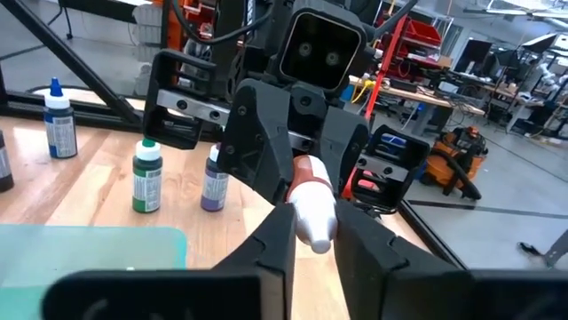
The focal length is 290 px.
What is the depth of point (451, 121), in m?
3.616
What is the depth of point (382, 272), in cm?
6.2
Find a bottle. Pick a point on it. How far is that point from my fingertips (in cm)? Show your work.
Where the fingertips would meet: at (313, 210), depth ~ 10.9 cm
Bottle: at (146, 160), depth ~ 33.6 cm
Ahead = object depth - fingertip depth = 33.6 - 10.9 = 22.7 cm
Right of the fingertips ~ -17.4 cm
Down from the fingertips ~ -2.0 cm
Distance = sqrt(ahead**2 + right**2 + down**2) = sqrt(22.7**2 + (-17.4)**2 + (-2.0)**2) = 28.7 cm
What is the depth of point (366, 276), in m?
0.071
